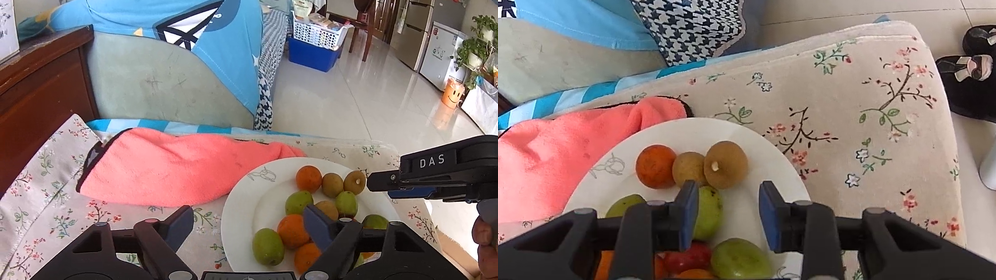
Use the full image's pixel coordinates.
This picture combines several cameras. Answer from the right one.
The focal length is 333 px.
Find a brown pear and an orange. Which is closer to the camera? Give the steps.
Brown pear: pixel (725, 165), depth ≈ 20.6 cm
Orange: pixel (656, 166), depth ≈ 23.0 cm
Depths: 20.6 < 23.0
Answer: brown pear
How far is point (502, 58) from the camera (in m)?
0.394
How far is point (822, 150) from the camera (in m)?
0.220
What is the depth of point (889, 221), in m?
0.079
